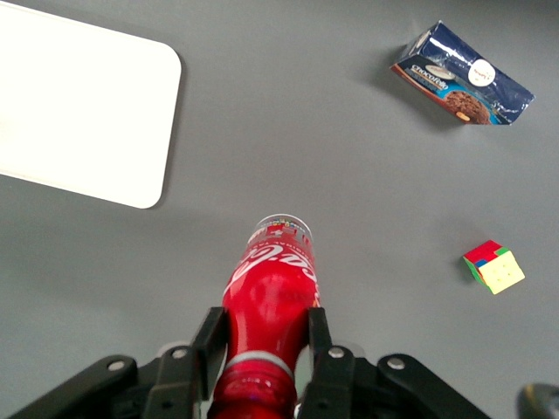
Tell me how far into the scene the surface at [251, 109] sits, measured from the camera. (Unit: m) 0.541 metres or so.
What is the distance between the camera and the surface at [159, 33]? (Unit: m) Its depth is about 0.518 metres.
What's the camera's distance to the surface at [393, 359]? (Unit: m) Estimated at 0.101 metres.
How far away from the viewer does the surface at [64, 113] sit? (Unit: m) The surface at [64, 113] sits about 0.548 metres away.
Would you say the surface at [112, 90] sits under 0.97 metres away from the camera? (yes/no) yes
Give the 3D distance separating the surface at [251, 109] and the surface at [393, 359]. (Unit: m) Roughly 0.493 metres in a straight line.
I want to know how far the surface at [370, 275] is from the camera. (Unit: m) The surface at [370, 275] sits about 0.605 metres away.
